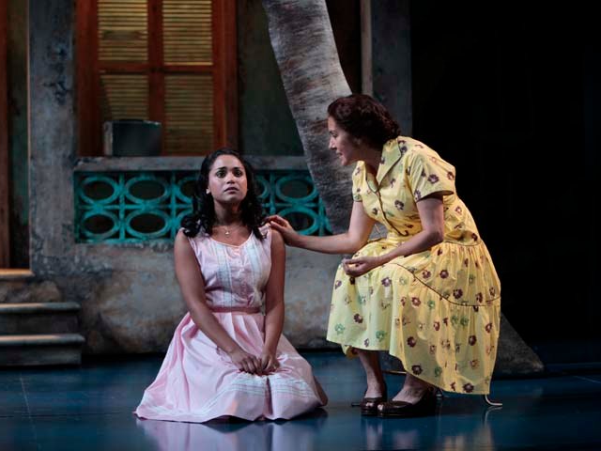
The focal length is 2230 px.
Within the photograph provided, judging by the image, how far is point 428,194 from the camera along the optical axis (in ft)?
31.1

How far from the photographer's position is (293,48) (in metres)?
12.5

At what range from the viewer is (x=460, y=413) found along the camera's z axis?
988 cm

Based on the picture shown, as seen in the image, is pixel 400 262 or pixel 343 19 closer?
pixel 400 262

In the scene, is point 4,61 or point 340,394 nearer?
point 340,394

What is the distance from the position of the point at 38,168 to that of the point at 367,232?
17.8 feet

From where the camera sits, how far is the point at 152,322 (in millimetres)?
15531

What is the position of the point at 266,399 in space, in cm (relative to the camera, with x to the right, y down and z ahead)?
(-15, 75, 960)

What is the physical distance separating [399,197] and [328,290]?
620 centimetres

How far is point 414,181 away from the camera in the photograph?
31.5 ft

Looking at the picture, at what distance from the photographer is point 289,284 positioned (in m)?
15.8

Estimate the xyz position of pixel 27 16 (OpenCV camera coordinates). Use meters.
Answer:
(-2.09, -1.60, 17.14)

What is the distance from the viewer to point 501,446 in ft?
27.2

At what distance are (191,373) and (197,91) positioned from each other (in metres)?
7.84

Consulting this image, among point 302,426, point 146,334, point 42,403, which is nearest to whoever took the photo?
point 302,426

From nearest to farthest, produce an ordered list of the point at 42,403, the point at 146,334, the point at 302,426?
the point at 302,426
the point at 42,403
the point at 146,334

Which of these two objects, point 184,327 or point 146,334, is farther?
point 146,334

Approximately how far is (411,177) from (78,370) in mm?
4785

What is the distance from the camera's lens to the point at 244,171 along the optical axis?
1030cm

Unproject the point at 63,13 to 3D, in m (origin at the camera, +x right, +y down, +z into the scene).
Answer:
(-1.64, -1.47, 15.47)

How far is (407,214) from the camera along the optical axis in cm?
982

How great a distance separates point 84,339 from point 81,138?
255 centimetres

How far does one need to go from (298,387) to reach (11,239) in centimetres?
846
